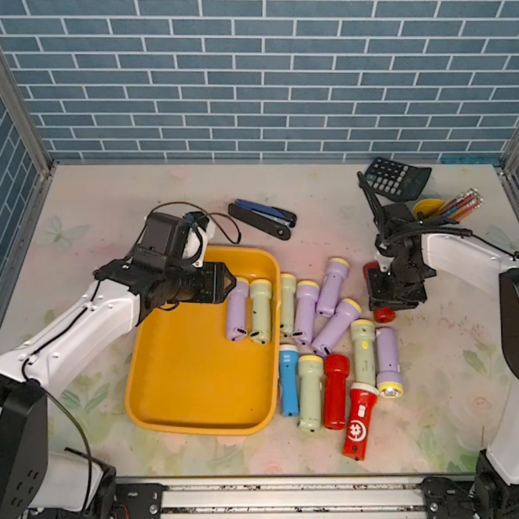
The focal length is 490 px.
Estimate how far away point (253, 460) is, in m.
0.802
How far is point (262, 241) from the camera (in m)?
1.089
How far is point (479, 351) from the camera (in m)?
0.932
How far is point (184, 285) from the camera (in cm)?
74.1
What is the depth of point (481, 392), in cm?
87.7
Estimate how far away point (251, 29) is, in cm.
100.1
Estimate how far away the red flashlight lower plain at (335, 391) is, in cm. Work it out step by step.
Endpoints: (333, 430), (337, 352)
Actual size ≈ 12.9 cm
Size in pixels = √((337 - 333)² + (430 - 352)²) = 78 px
Distance = focal length · actual size / size in pixels = 490 · 12.9 / 78 = 81.0 cm
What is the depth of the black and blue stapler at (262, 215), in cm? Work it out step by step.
Endpoints: (232, 201), (292, 229)
Actual size ≈ 15.4 cm
Size in pixels = √((292 - 232)² + (229 - 201)²) = 66 px
Distance = focal length · actual size / size in pixels = 490 · 15.4 / 66 = 114.3 cm
